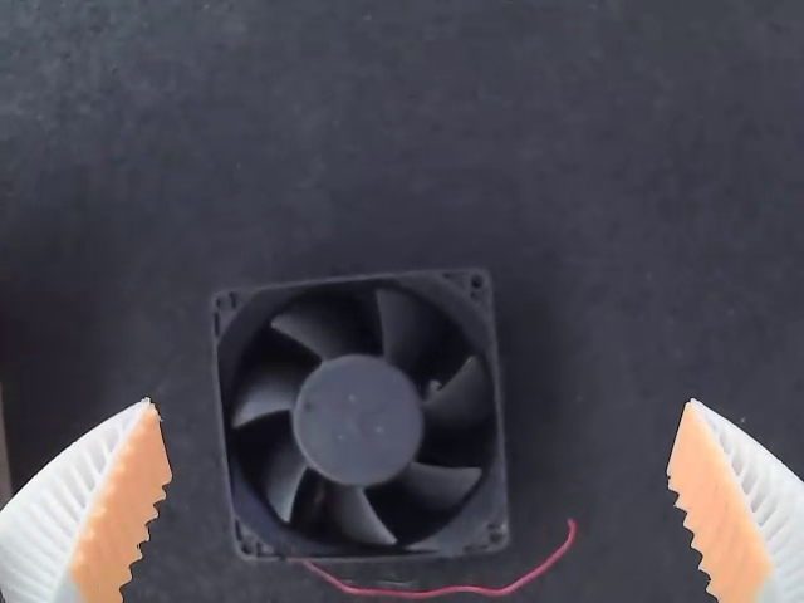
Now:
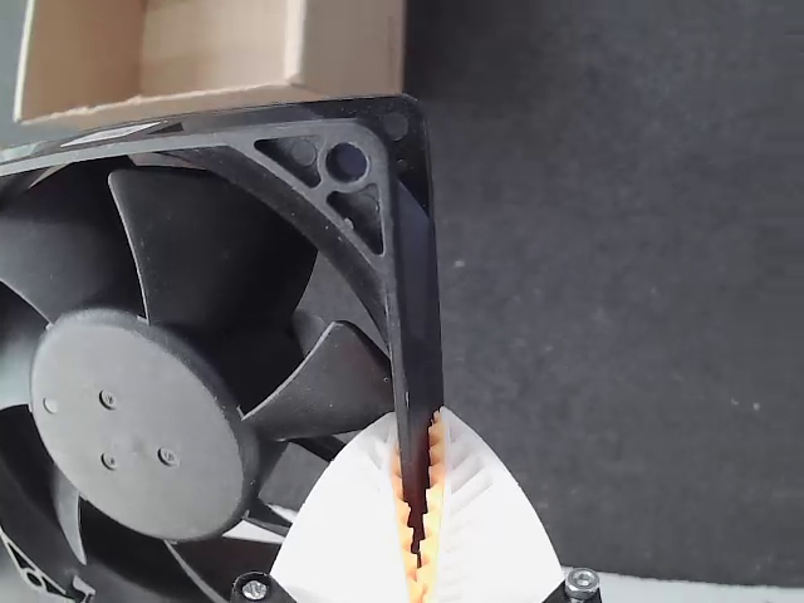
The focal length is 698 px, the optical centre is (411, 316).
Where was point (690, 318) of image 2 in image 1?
out of view
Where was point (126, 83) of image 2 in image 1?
out of view
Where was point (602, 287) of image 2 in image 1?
out of view
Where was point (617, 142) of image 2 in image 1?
[195, 577]
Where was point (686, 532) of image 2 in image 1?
out of view
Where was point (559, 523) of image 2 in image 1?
out of view
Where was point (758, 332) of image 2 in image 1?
out of view
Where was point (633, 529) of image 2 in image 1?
out of view
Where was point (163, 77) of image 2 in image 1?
out of view
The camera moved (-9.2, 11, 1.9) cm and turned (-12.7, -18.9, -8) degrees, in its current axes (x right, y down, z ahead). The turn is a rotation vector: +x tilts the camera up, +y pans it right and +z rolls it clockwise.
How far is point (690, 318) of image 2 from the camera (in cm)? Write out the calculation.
In image 1: out of view, so can't triangulate
Depth ≈ 26.2 cm
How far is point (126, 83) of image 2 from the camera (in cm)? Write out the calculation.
In image 1: out of view, so can't triangulate
Depth ≈ 33.8 cm
